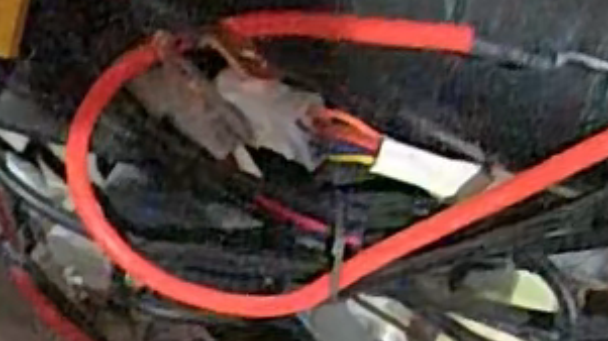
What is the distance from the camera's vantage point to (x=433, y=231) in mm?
280

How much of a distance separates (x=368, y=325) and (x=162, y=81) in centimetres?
12.8

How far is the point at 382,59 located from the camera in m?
0.274

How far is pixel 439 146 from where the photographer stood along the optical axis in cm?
28.5

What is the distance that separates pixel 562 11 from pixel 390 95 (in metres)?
0.047

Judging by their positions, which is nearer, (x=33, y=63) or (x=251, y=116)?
(x=251, y=116)

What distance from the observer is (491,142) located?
0.279m

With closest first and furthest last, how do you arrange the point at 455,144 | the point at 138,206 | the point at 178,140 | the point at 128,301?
1. the point at 455,144
2. the point at 178,140
3. the point at 138,206
4. the point at 128,301

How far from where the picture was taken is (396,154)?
287mm

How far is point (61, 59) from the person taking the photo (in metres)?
0.336

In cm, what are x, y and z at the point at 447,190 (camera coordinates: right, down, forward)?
(3.5, 0.5, 28.5)

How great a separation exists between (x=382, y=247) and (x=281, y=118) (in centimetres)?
4.3

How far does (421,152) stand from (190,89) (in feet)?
0.211

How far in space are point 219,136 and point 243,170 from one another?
0.012 metres

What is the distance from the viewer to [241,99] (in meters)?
0.304

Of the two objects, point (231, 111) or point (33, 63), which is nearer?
point (231, 111)

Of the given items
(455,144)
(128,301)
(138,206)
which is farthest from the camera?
(128,301)

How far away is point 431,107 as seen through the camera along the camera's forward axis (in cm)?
28.0

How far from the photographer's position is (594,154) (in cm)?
25.7

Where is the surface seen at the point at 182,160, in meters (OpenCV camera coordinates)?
(-0.033, -0.003, 0.321)

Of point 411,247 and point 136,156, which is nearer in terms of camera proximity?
point 411,247

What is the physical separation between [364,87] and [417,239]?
0.039m

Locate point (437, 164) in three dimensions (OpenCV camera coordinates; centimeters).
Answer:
(3.3, -0.1, 28.6)
